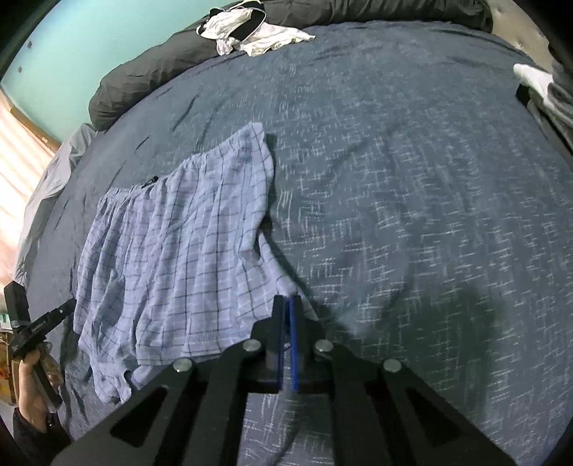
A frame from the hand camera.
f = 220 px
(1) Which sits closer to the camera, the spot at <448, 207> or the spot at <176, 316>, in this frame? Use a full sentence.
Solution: Out of the spot at <448, 207> and the spot at <176, 316>, closest to the camera is the spot at <448, 207>.
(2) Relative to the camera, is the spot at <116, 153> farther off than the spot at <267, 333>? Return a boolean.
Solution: True
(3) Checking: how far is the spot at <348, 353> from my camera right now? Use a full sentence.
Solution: The estimated depth of the spot at <348, 353> from the camera is 2.8in.
